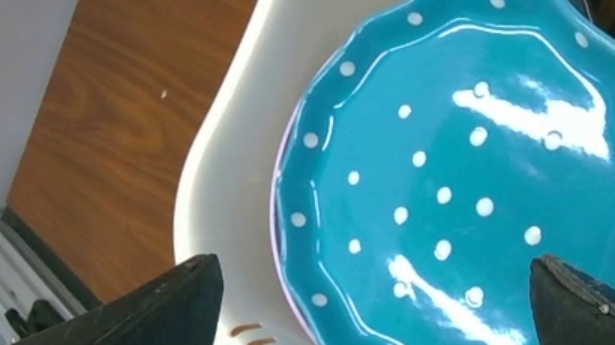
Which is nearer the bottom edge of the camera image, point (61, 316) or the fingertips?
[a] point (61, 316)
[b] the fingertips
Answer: [a]
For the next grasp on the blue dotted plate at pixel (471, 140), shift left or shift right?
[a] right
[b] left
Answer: [a]
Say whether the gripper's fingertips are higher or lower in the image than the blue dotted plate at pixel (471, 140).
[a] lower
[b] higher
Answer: [a]
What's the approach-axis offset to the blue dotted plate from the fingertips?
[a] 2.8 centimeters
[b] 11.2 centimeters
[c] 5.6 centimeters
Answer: [b]
